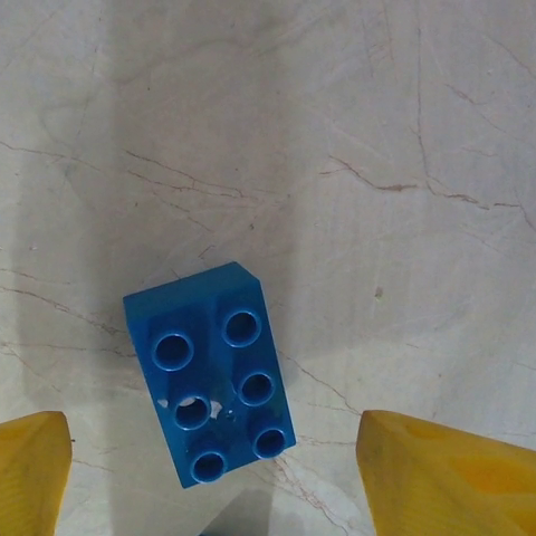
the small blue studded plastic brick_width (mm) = 31
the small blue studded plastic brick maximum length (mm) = 48
